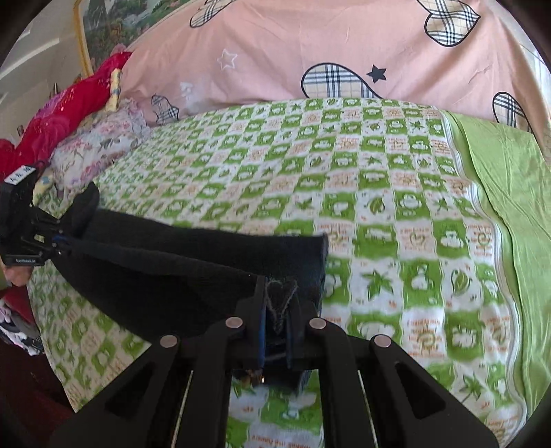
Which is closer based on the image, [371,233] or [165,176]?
[371,233]

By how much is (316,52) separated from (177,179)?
40.7cm

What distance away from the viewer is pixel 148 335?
5.96 inches

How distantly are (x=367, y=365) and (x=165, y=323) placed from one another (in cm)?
16.3

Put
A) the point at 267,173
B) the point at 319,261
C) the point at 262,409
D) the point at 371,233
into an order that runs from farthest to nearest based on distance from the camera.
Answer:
the point at 267,173 → the point at 371,233 → the point at 319,261 → the point at 262,409

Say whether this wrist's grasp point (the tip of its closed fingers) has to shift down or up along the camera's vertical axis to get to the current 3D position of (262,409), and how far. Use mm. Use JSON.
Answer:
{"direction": "down", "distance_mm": 74}

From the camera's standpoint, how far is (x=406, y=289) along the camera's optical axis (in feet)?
0.438

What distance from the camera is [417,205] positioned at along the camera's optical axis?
0.187 m

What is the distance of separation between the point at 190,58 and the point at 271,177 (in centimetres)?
46.0

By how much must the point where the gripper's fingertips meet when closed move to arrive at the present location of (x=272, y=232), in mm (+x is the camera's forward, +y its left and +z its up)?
(87, 2, 31)

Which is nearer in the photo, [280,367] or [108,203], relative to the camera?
[280,367]

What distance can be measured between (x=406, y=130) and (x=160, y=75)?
0.684m

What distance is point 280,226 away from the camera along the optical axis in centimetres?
22.0

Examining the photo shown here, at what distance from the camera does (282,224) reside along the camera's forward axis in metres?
0.222

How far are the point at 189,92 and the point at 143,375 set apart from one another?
65.5cm

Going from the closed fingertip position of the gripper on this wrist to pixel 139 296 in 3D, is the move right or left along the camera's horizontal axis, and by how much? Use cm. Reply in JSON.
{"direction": "left", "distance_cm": 13.8}

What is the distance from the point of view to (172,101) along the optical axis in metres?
0.525

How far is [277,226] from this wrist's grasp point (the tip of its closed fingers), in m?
0.099

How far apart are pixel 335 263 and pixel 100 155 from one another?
0.801m

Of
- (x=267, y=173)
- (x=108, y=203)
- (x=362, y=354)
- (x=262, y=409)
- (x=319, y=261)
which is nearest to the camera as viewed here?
(x=362, y=354)

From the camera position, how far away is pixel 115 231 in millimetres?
280

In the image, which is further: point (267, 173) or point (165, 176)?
point (165, 176)

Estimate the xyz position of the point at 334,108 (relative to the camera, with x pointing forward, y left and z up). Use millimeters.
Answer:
(362, -121, 235)

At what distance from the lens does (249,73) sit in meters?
0.417

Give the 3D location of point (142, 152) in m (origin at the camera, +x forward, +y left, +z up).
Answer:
(0.527, 0.400, 0.227)

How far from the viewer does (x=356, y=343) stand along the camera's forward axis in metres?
0.070

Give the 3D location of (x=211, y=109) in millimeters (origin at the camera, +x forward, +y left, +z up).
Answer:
(507, 173, 329)
